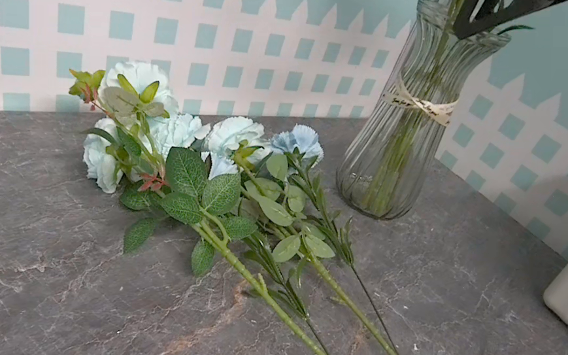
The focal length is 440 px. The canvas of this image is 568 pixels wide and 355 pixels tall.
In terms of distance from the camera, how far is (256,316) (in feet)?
1.177

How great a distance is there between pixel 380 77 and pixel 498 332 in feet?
1.777

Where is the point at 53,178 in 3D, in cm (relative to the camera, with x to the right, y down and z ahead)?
(-22.5, 0.1, 40.2)

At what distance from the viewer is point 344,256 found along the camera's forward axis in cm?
45.8

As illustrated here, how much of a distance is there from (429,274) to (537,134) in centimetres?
35.7

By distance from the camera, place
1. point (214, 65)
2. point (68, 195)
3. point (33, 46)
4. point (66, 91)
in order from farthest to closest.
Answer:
point (214, 65) > point (66, 91) > point (33, 46) > point (68, 195)

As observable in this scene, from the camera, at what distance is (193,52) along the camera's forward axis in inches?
24.68

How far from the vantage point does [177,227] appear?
16.33 inches

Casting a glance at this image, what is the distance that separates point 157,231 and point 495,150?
1.999 feet

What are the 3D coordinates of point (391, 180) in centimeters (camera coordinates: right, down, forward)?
(12.3, 0.8, 55.1)

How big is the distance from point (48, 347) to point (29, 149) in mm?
235

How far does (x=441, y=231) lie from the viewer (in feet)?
1.971

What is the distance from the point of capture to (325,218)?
48.6 centimetres

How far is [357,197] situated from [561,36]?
40.1 cm

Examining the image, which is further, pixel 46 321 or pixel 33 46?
pixel 33 46

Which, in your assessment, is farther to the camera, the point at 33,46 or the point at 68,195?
the point at 33,46

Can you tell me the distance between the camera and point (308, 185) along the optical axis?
516 mm

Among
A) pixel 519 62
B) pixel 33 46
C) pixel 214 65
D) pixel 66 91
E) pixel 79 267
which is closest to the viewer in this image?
pixel 79 267

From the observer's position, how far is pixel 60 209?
14.70 inches

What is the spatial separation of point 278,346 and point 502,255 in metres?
0.393

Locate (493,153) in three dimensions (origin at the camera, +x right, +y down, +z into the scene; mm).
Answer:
(336, -29, 793)

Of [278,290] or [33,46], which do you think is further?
[33,46]

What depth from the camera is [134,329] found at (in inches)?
11.85
